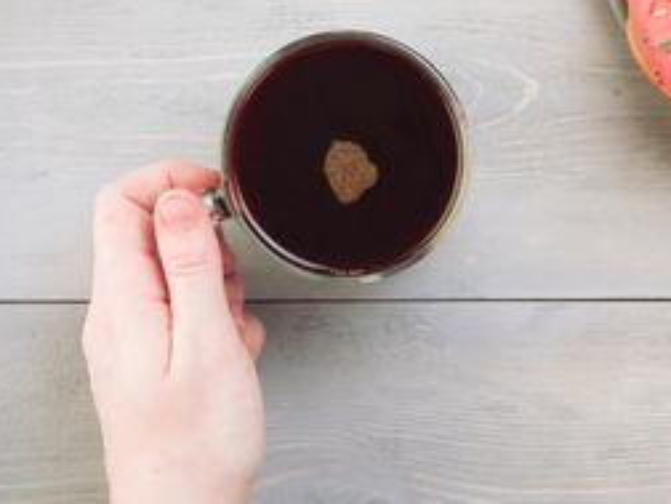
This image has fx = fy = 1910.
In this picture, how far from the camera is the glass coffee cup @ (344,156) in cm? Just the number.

64.0

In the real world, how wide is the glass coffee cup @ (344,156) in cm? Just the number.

8.3

